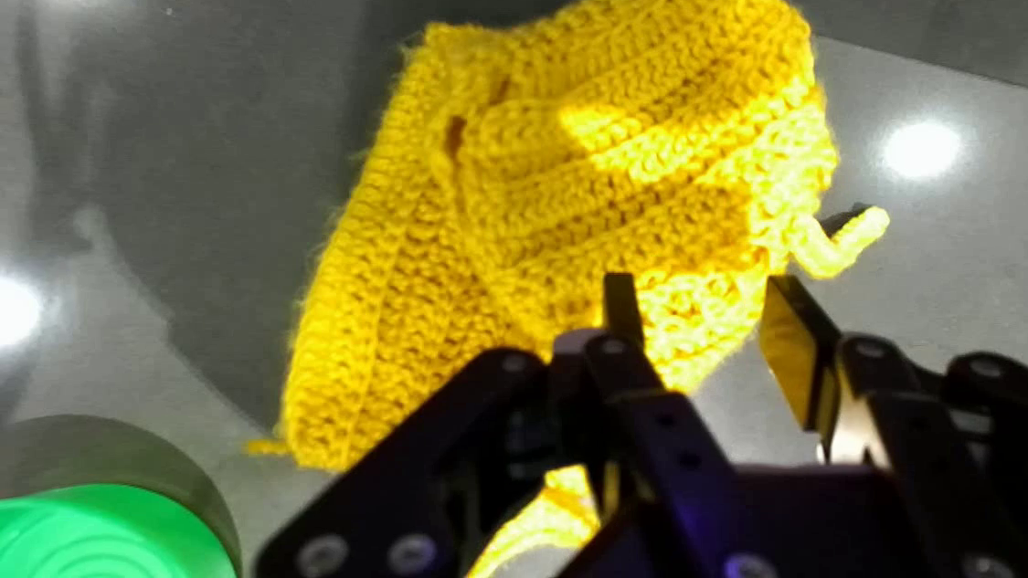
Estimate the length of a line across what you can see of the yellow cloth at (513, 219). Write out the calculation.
Real span ≈ 18.1 cm
Endpoints: (317, 267), (832, 142)
Apparent span = √((832 - 317)² + (267 - 142)²) = 530 px
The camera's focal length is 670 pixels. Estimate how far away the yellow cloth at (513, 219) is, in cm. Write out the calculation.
Distance from the camera = focal length × real span / apparent span = 670 × 18.1 / 530 = 22.9 cm
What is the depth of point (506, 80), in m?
0.223
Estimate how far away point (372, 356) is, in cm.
22.8
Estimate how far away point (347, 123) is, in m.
0.258
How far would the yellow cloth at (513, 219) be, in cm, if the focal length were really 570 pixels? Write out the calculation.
Distance from the camera = focal length × real span / apparent span = 570 × 18.1 / 530 = 19.5 cm
